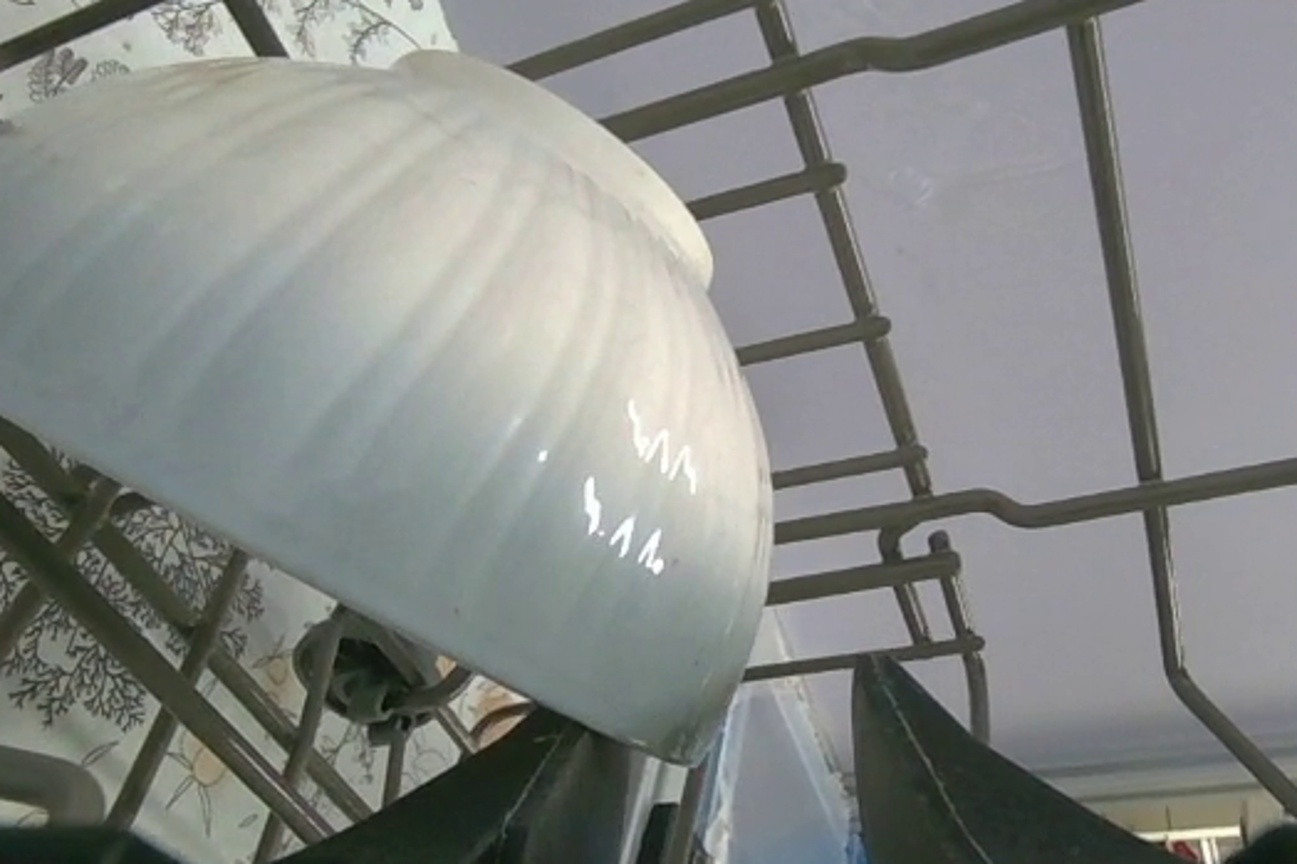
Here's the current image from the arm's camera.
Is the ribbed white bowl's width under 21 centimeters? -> Yes
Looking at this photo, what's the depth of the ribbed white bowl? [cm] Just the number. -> 9.3
